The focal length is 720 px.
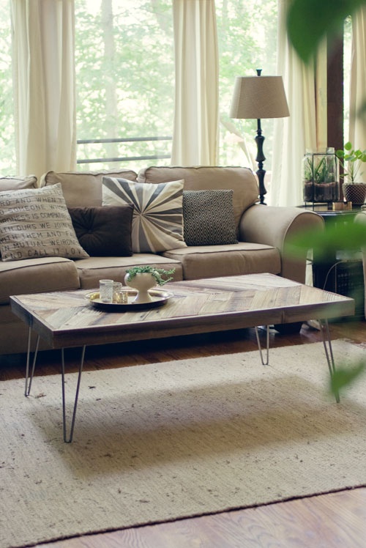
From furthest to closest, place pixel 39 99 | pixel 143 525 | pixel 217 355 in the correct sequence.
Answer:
pixel 39 99 > pixel 217 355 > pixel 143 525

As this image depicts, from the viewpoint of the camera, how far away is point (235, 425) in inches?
102

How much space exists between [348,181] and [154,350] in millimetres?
2194

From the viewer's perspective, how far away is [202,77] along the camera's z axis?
495 cm

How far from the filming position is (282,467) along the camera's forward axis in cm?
226

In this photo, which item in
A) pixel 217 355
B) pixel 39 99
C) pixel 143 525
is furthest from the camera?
pixel 39 99

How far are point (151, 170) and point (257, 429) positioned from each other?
7.01 feet

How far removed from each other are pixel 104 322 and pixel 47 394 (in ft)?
2.15

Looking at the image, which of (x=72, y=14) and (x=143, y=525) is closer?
(x=143, y=525)

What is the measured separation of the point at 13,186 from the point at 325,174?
1.85 m

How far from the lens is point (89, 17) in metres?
4.77

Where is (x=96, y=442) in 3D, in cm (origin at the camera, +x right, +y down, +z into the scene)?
(-29, 57, 246)

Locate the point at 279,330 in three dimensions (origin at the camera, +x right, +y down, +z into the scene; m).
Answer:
(0.53, 0.31, 3.96)

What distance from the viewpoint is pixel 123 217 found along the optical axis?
3918 mm

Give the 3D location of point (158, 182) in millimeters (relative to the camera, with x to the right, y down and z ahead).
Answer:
(-144, -540, 4262)

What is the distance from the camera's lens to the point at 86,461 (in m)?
2.32

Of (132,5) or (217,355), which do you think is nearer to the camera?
(217,355)

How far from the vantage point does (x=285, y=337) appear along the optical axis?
12.7 feet

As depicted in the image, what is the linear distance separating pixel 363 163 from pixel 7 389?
3.25 meters

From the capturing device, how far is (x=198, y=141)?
16.4 feet

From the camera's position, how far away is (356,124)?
0.27 meters

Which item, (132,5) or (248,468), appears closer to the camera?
(248,468)

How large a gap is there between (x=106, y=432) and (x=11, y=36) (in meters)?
2.94
